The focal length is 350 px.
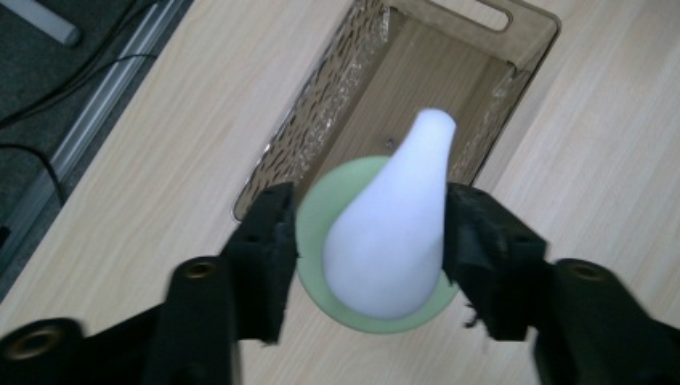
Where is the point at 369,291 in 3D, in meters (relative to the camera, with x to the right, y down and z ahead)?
(0.009, 0.030, 0.107)

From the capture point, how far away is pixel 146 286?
35.8 centimetres

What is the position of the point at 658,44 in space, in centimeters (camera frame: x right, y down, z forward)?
(30.3, -14.2, 33.0)

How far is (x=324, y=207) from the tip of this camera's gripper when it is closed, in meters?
0.024

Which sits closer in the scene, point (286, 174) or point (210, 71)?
point (286, 174)

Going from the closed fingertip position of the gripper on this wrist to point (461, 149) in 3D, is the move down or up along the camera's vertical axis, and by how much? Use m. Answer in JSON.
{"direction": "up", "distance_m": 0.049}

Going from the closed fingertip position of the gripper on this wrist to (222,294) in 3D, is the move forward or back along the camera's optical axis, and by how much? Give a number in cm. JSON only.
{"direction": "back", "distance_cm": 5.1}

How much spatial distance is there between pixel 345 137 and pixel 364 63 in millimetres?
78

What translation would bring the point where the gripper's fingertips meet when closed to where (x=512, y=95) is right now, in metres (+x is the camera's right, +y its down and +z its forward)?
(0.136, -0.090, 0.179)

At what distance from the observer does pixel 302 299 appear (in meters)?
0.340

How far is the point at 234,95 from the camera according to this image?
0.368 meters

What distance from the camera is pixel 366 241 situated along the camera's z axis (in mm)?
103

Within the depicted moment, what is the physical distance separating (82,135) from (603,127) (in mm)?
1260

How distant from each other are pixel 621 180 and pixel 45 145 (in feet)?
4.530

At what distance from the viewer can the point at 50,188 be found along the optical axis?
1.041m

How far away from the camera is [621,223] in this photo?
1.036 feet

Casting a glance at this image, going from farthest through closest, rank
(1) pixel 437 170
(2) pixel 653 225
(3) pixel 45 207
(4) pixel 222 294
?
(3) pixel 45 207
(2) pixel 653 225
(1) pixel 437 170
(4) pixel 222 294

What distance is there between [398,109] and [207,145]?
0.660ft

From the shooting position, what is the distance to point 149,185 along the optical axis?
1.209 feet

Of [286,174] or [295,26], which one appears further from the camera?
[295,26]

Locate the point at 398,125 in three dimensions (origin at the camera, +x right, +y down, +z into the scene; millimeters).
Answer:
(58, -66, 345)

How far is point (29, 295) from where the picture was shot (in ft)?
1.216

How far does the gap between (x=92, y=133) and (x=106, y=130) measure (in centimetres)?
4.8

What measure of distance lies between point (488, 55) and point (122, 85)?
1.085 metres

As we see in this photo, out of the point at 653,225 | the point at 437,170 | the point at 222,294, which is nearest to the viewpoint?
the point at 222,294

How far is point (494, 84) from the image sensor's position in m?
0.340

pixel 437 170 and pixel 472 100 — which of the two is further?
pixel 472 100
